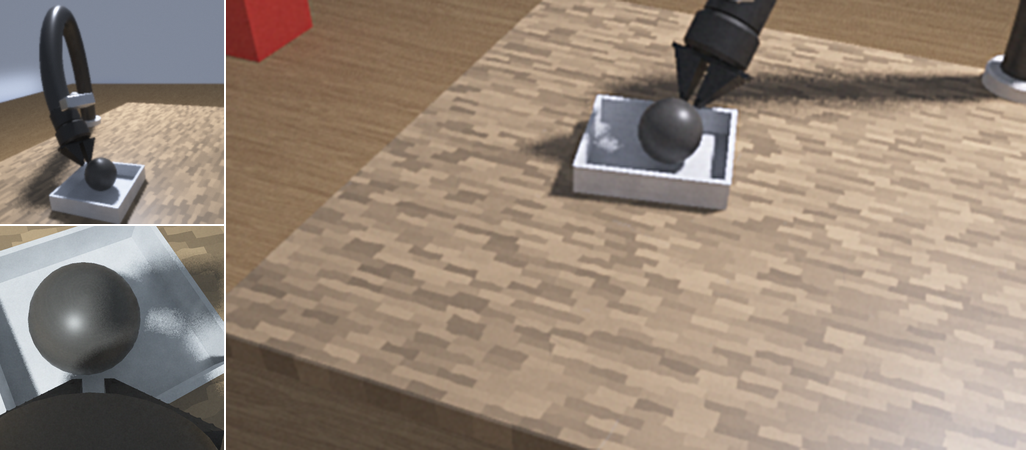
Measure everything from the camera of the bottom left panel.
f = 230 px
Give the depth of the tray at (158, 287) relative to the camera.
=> The tray at (158, 287) is at a depth of 19.5 cm.
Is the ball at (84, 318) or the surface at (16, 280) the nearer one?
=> Weighing the ball at (84, 318) against the surface at (16, 280) for camera distance, the nearer is the ball at (84, 318).
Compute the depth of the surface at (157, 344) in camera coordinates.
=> The distance between the lens and the surface at (157, 344) is 17.8 cm.
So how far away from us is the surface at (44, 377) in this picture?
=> Along the camera's viewing axis, the surface at (44, 377) is 15.7 cm out.
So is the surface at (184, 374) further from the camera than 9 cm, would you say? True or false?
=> true
